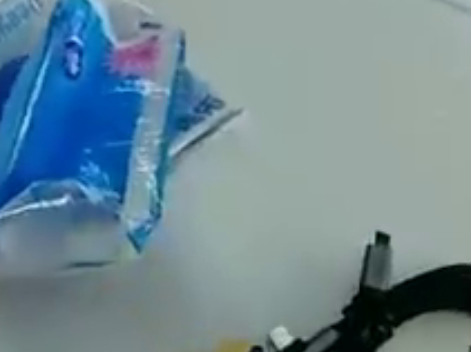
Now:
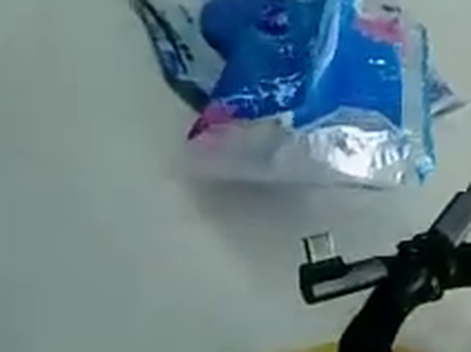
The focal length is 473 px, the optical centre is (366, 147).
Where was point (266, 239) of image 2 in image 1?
[41, 335]
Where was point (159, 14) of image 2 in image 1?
out of view
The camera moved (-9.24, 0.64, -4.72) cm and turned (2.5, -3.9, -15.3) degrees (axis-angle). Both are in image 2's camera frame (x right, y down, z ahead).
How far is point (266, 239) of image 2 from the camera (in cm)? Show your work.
Match in image 1: (41, 335)
Lens distortion: too large to triangulate
Estimated depth: about 19.8 cm
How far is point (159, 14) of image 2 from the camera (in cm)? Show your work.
Match in image 1: out of view, so can't triangulate
Estimated depth: about 26.0 cm
